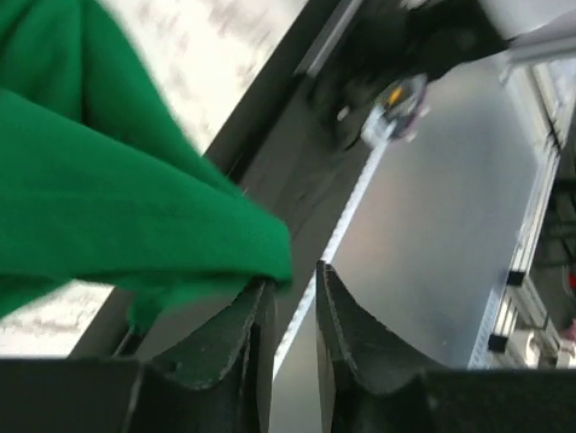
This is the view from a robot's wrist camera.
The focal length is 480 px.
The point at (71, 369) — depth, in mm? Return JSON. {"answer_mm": 34}
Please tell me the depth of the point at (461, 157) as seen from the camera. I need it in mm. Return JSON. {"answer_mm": 645}
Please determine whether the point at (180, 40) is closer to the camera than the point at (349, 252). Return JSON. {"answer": true}
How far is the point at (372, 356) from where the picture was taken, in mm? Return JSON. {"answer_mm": 75}
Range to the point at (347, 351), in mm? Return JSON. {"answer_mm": 78}
